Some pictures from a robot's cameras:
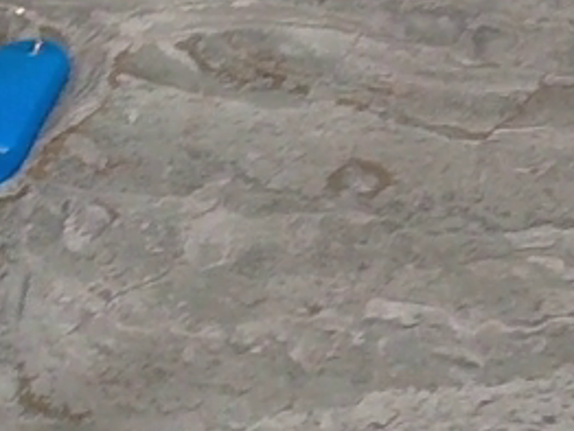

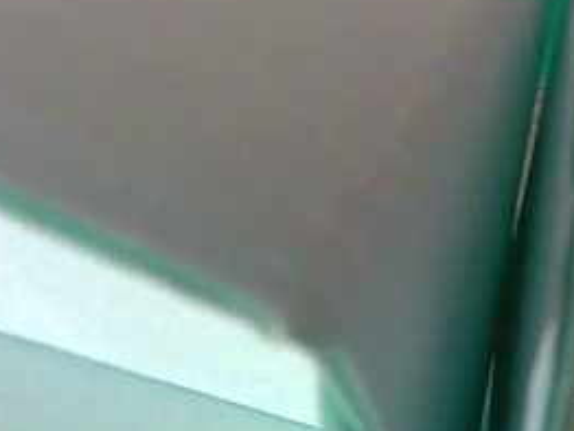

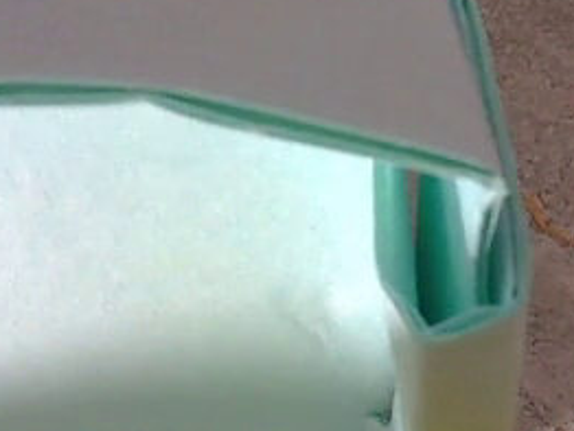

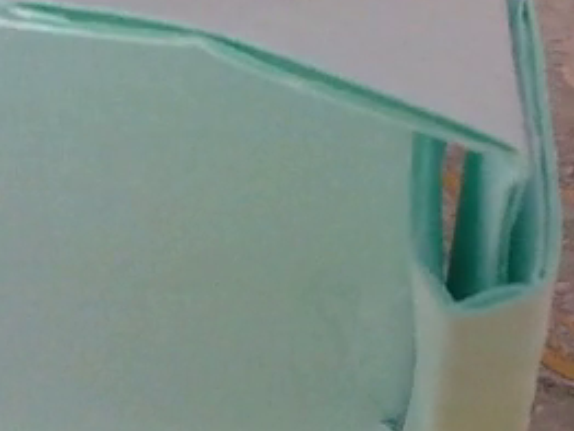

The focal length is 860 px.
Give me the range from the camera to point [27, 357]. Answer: 0.129 meters
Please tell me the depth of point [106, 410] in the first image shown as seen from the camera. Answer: 0.175 meters
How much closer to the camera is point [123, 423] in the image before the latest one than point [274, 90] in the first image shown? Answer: 0.090 meters
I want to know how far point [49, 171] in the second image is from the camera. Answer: 0.066 meters
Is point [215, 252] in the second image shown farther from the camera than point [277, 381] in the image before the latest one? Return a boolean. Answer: false
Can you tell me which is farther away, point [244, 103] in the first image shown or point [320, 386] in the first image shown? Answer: point [244, 103] in the first image shown
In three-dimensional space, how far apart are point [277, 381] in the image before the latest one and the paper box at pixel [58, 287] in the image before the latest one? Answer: 0.033 meters
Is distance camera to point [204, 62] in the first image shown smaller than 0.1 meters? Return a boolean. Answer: false
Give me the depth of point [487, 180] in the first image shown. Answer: 0.196 meters
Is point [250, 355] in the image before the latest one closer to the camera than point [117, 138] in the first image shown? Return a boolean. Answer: true
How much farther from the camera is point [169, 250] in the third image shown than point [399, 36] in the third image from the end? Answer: 0.046 meters
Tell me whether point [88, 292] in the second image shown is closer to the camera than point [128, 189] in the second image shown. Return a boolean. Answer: false
